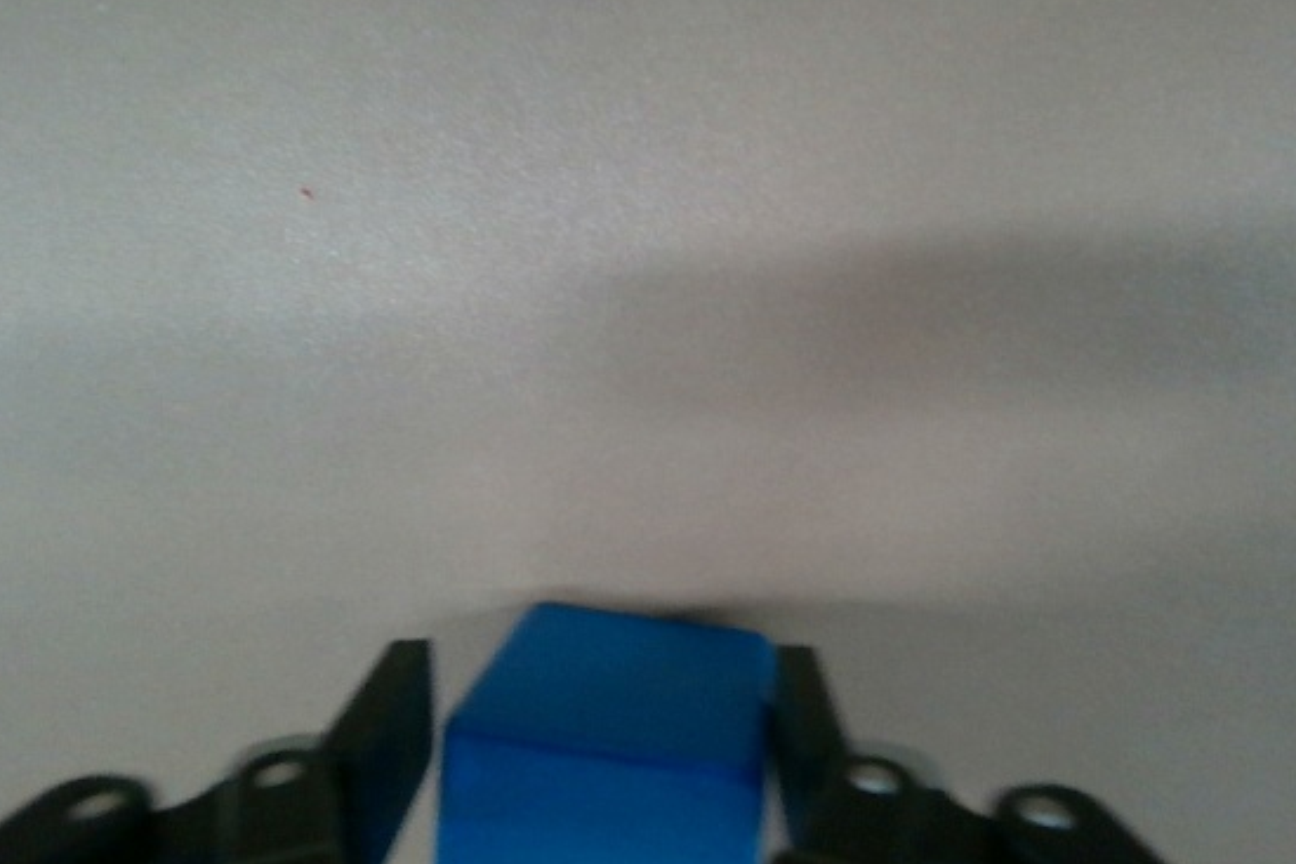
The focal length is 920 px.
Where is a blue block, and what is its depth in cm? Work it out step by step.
Location: (606, 742)
Edges: (443, 759), (762, 779)
Size in pixels = √((762 - 443)² + (779 - 759)²) = 320 px
Physical size ≈ 4.6 cm
Distance from the camera = focal length × physical size / size in pixels = 920 × 4.6 / 320 = 13.2 cm
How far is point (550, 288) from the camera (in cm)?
17.3
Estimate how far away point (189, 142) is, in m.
0.18
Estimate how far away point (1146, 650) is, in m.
0.17
